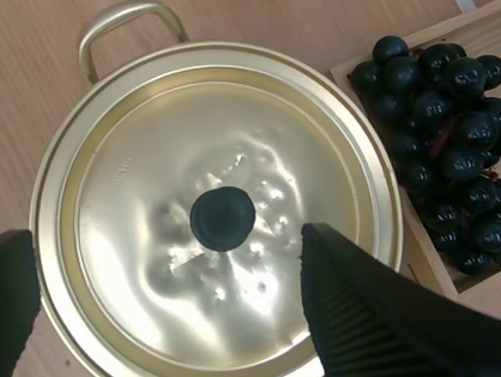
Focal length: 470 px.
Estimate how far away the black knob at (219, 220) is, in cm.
19.5
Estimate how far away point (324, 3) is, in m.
0.329
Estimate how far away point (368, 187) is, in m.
0.228
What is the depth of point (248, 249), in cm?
21.2
